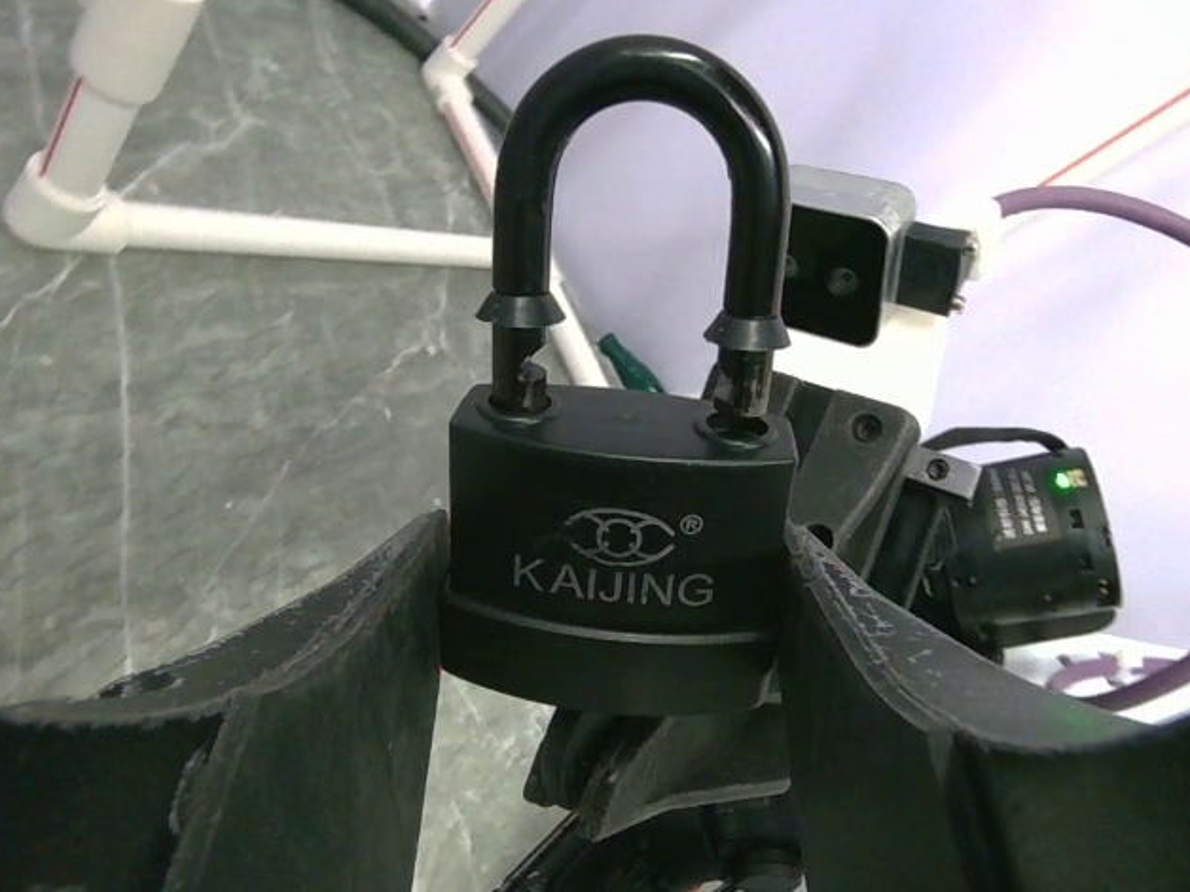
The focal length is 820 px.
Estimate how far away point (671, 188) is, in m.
0.747
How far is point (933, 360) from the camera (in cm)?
23.3
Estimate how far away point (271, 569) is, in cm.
43.1
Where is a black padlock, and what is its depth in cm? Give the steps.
Location: (620, 485)
Edges: (602, 710), (655, 38)
Size in pixels = sqrt((655 - 602)**2 + (710 - 38)**2) = 674 px
Physical size ~ 9.6 cm
Depth = focal length * physical size / size in pixels = 820 * 9.6 / 674 = 11.7 cm
